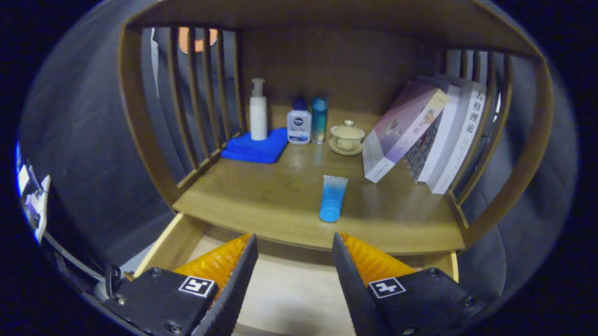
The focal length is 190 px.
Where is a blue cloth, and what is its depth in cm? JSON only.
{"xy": [243, 149], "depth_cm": 41.9}
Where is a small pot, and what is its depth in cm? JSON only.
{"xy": [348, 134], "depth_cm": 41.1}
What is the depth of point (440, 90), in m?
0.22
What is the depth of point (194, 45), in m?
0.24
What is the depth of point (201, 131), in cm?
35.4
